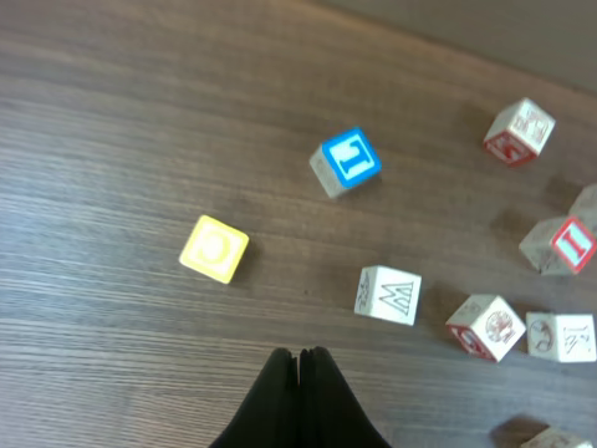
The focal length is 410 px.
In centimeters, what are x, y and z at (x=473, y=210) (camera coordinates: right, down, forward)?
(13.4, -1.0, 30.7)

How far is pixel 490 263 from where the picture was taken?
0.30 metres

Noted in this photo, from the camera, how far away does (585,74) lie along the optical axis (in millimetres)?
340

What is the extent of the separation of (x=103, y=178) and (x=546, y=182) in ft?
1.09

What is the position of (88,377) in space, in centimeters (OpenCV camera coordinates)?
(-12.6, 9.3, 24.3)

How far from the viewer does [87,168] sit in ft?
0.86

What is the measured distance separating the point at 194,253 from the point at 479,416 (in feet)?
0.74

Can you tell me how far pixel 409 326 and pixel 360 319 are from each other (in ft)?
0.12

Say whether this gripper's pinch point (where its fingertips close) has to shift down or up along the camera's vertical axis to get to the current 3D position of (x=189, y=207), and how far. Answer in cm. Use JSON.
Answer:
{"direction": "up", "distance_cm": 4.5}

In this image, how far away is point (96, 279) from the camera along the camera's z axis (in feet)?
0.83

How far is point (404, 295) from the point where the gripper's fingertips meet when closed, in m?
0.17

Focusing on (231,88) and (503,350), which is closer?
(503,350)

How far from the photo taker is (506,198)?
31.4 centimetres

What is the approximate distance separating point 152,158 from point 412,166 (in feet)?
0.61

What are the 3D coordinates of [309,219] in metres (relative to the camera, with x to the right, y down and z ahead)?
(0.008, -0.003, 0.283)

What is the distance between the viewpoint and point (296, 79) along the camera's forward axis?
299mm

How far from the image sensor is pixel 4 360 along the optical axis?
0.778 ft

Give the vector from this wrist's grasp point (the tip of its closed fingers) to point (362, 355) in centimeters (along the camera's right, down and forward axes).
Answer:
(4.3, 5.5, 17.8)

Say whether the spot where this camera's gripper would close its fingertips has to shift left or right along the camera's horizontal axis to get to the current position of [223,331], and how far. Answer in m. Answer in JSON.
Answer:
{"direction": "left", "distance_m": 0.049}

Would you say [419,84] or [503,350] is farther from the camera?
[419,84]

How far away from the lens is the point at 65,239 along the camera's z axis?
0.25m

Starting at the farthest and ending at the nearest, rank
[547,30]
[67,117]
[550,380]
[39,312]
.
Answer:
[547,30], [550,380], [67,117], [39,312]

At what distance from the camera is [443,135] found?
0.31m

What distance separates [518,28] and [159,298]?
0.36m

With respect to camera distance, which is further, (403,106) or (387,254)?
(403,106)

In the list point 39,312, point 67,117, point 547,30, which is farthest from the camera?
point 547,30
